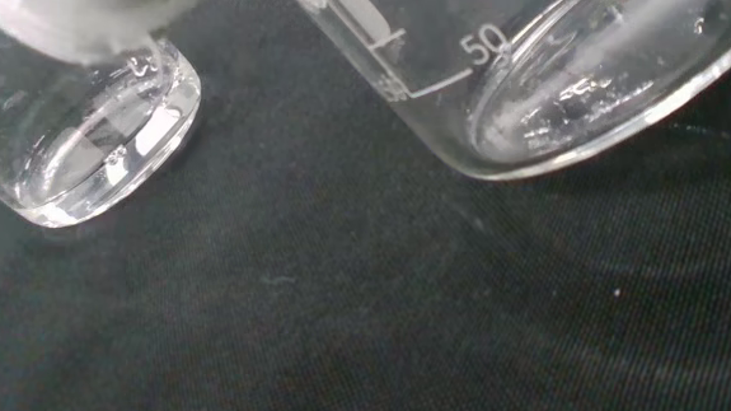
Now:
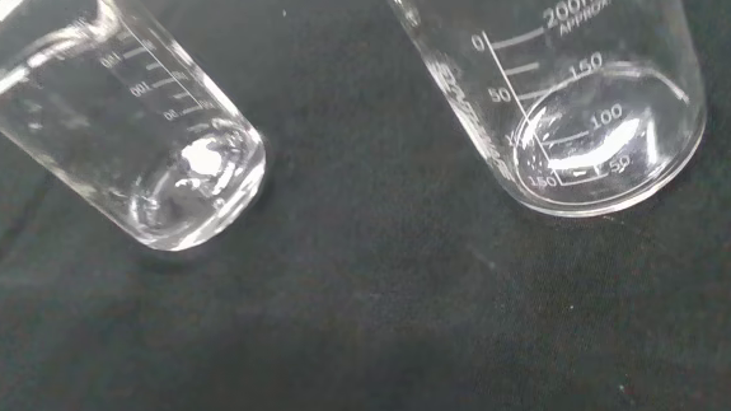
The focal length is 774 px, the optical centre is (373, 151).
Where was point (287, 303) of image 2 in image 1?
[172, 293]
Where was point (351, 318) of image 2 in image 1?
[249, 315]
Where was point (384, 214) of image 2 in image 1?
[330, 159]
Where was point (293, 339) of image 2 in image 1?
[162, 347]
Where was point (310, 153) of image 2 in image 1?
[256, 90]
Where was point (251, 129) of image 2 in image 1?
[183, 69]
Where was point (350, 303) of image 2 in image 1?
[253, 291]
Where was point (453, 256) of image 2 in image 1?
[417, 212]
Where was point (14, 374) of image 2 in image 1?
out of view
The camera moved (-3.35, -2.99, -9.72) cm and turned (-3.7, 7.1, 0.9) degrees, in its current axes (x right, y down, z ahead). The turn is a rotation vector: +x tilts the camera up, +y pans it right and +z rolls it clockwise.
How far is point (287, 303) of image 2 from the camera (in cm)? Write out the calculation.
In image 1: (172, 293)
Lens distortion: small
Without the rotation = (172, 293) rotated by (3.7, -7.1, -0.9) degrees = (70, 251)
Shift in x = 70 − 287 = -217 px
Pixels from centre = 70 − 373 = -303 px
Depth = (focal length × move right − pixels from centre × move ahead) / shift = (774 × (-3.35) − (-303) × (-9.72)) / (-217) = (-2592.9 − 2945.16) / (-217) = -5538.06 / (-217) = 25.5 cm
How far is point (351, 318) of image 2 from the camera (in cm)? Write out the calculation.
In image 1: (249, 315)
Lens distortion: small
Without the rotation = (249, 315) rotated by (3.7, -7.1, -0.9) degrees = (152, 270)
Shift in x = 152 − 351 = -199 px
Pixels from centre = 152 − 373 = -221 px
Depth = (focal length × move right − pixels from centre × move ahead) / shift = (774 × (-3.35) − (-221) × (-9.72)) / (-199) = (-2592.9 − 2148.12) / (-199) = -4741.02 / (-199) = 23.8 cm
